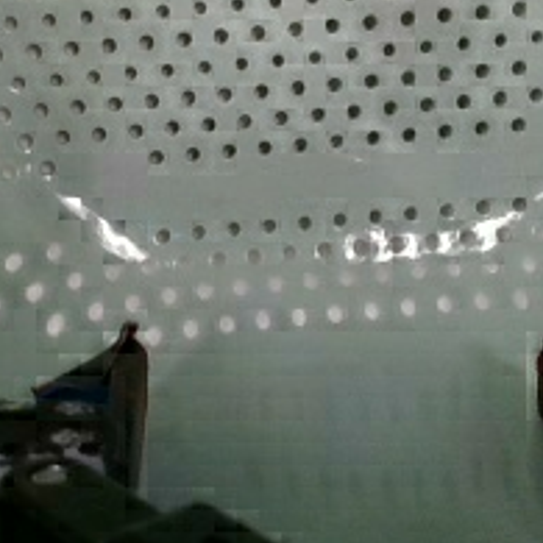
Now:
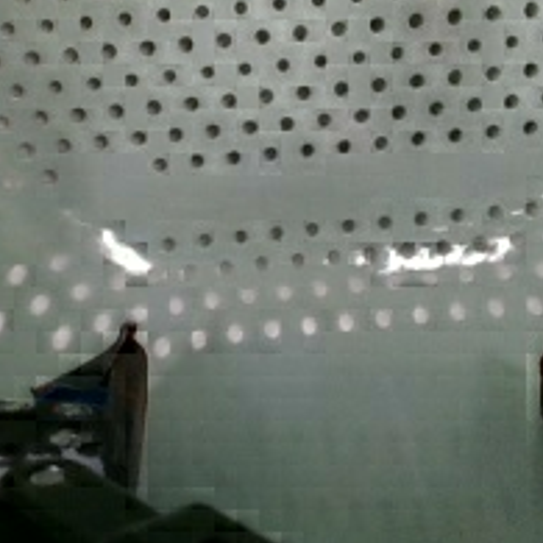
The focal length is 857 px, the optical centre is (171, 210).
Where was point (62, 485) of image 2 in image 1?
on the gripper
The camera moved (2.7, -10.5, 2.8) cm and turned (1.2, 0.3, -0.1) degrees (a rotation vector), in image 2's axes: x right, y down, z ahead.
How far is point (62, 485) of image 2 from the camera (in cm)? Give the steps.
Same point in image 1: it moves with the camera, so can't triangulate
Estimated depth ~ 10.0 cm
